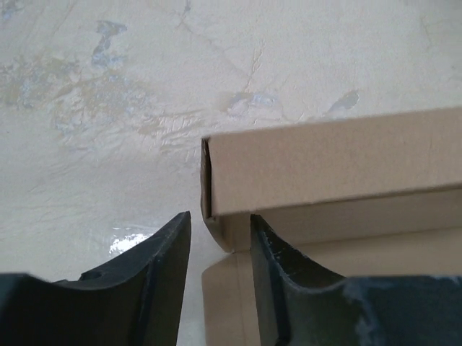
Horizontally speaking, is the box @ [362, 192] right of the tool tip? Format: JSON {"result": true}
